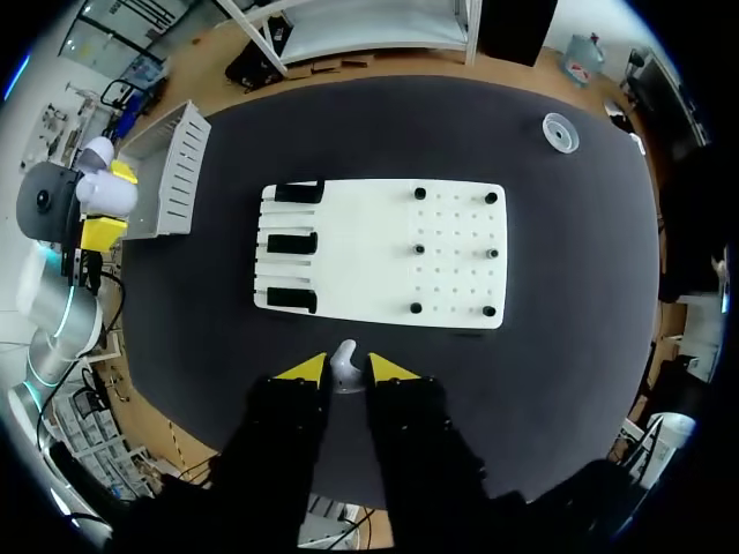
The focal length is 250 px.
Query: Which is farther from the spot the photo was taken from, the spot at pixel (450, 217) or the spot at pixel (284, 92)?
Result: spot at pixel (284, 92)
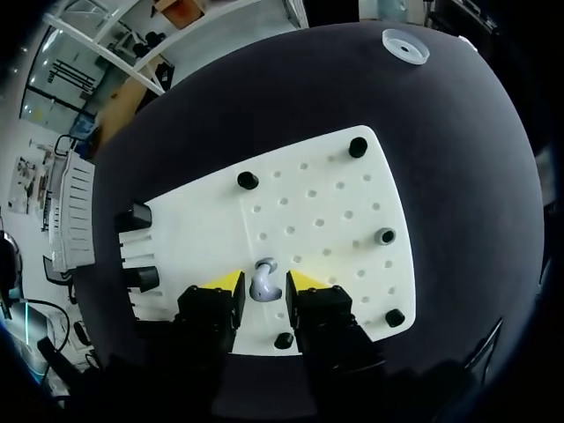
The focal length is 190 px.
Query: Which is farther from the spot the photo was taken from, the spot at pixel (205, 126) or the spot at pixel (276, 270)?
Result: spot at pixel (205, 126)
